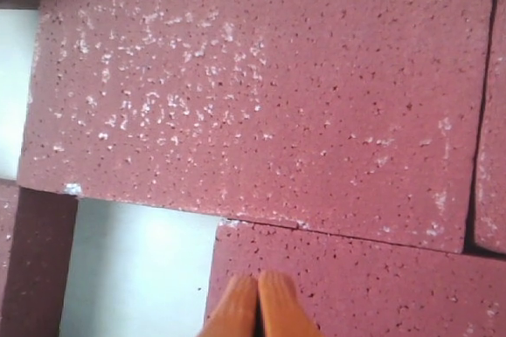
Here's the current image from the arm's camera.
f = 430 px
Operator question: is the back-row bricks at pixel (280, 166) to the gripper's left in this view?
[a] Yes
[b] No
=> [b]
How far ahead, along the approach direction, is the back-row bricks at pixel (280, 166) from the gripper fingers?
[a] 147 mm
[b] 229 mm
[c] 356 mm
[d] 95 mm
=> [d]
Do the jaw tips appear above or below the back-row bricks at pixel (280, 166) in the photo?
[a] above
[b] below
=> [b]
